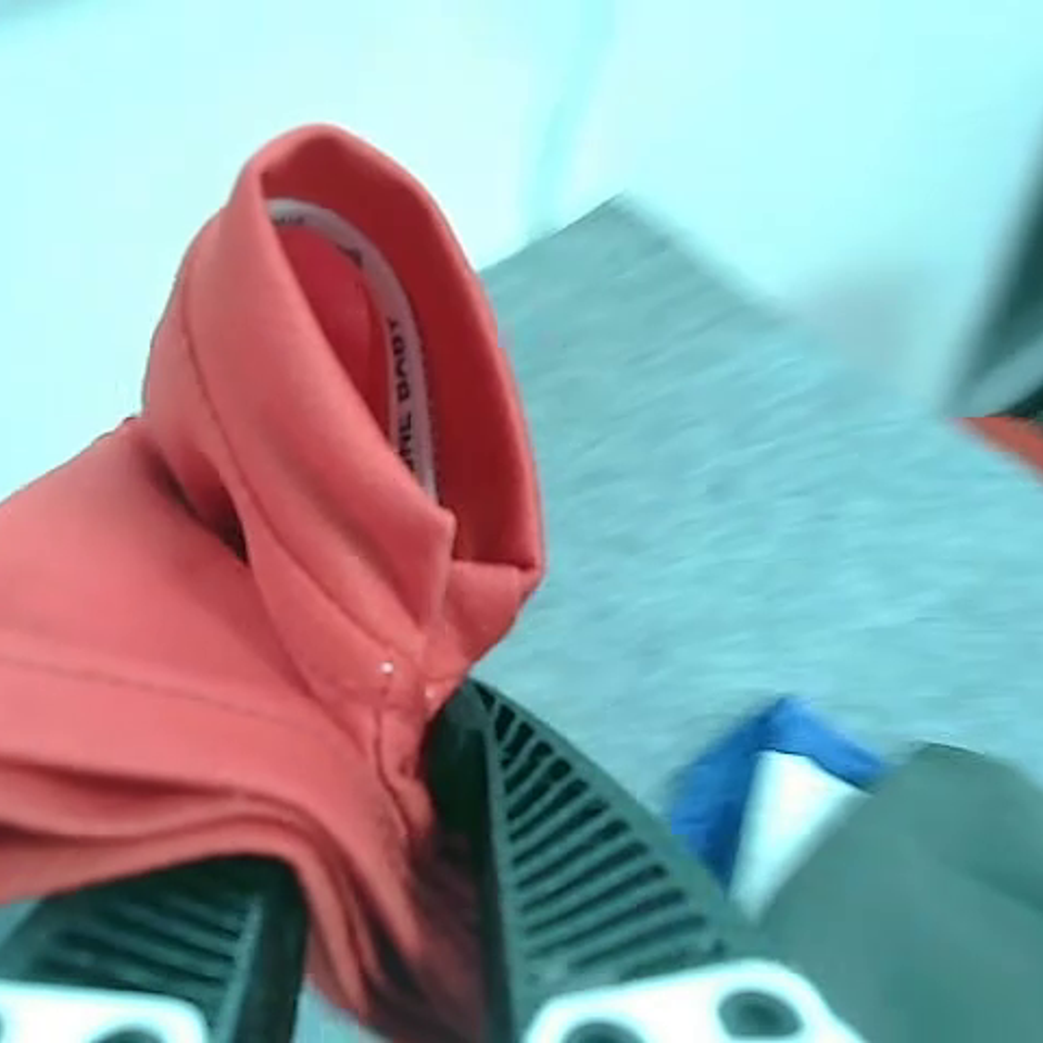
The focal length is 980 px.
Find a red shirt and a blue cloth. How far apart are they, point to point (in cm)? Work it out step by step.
Red shirt: pixel (218, 631), depth ≈ 9.8 cm
Blue cloth: pixel (792, 731), depth ≈ 37.0 cm
Difference across the image ≈ 15.8 cm
Depth difference = 37.0 − 9.8 = 27.2 cm
Straight-line distance = √(difference across the image² + depth difference²) = √(15.8² + 27.2²) = 31.5 cm
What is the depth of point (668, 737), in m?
0.38
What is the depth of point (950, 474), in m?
0.46
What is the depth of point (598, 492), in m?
0.47
